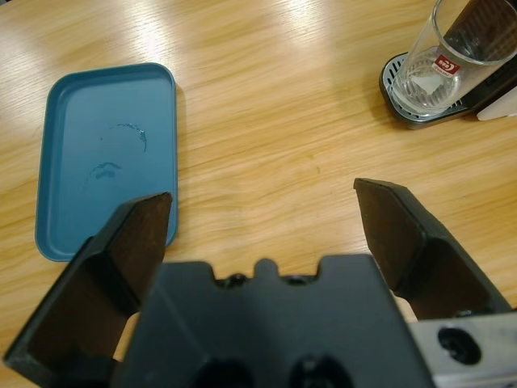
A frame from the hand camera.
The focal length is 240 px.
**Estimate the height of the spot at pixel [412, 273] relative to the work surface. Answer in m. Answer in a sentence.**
Measured up from the work surface, the spot at pixel [412, 273] is at 0.186m.

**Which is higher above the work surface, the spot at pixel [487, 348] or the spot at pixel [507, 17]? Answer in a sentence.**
The one that's higher is the spot at pixel [487, 348].

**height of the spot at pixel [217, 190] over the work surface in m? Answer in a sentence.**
Relative to the work surface, the height of the spot at pixel [217, 190] is 0.000m.

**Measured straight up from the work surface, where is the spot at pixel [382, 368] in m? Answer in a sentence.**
Measured up from the work surface, the spot at pixel [382, 368] is at 0.228m.

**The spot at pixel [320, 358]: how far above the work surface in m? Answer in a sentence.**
The spot at pixel [320, 358] is 0.226m above the work surface.

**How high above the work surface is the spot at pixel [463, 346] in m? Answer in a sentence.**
Measured up from the work surface, the spot at pixel [463, 346] is at 0.218m.

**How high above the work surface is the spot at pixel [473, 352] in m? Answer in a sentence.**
The spot at pixel [473, 352] is 0.220m above the work surface.

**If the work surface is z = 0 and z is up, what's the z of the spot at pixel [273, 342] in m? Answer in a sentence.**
Measured up from the work surface, the spot at pixel [273, 342] is at 0.225m.

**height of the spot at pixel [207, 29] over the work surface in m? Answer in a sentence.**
Relative to the work surface, the height of the spot at pixel [207, 29] is 0.000m.

